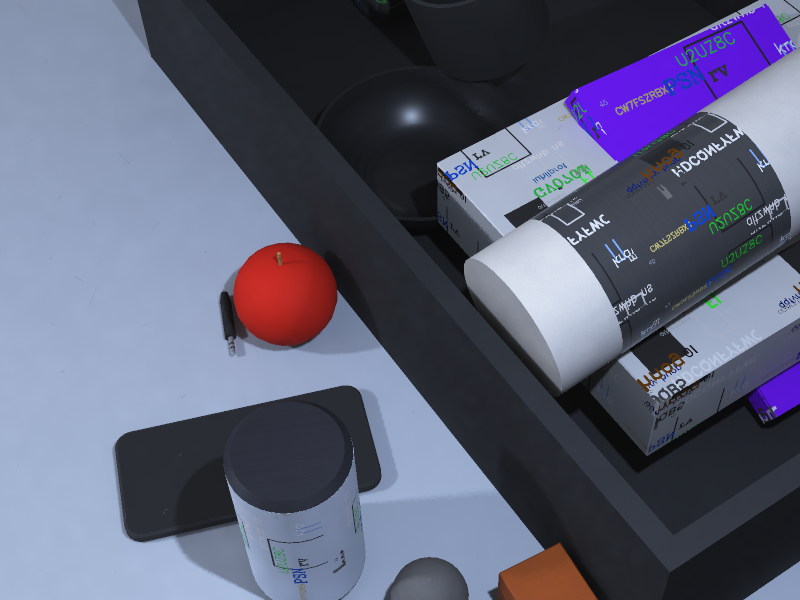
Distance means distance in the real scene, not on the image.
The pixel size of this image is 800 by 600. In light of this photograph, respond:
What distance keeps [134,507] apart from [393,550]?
0.155 meters

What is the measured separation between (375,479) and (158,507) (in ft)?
0.424

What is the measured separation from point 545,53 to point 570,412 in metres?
0.328

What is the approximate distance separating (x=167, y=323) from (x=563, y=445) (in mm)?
319

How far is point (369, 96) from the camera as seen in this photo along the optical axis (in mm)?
936

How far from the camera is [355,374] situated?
0.830 metres

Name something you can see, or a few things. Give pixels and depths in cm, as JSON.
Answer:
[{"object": "bowl", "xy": [412, 132], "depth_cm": 94.7}, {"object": "plug", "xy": [228, 320], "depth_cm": 85.1}]

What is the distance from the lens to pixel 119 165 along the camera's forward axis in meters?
0.950

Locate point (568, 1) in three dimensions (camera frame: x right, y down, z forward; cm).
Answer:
(13.5, -23.9, 104.0)

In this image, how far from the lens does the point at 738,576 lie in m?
0.687

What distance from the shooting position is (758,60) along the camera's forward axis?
0.844 meters

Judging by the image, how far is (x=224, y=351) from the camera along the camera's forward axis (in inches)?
33.25

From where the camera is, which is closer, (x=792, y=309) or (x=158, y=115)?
(x=792, y=309)

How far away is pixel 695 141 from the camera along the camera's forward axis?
692 mm

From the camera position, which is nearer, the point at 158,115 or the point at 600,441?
the point at 600,441

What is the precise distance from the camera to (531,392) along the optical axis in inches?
26.55

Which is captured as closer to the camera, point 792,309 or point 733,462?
point 792,309

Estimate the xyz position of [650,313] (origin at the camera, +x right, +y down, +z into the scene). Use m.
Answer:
(0.131, 0.007, 0.677)
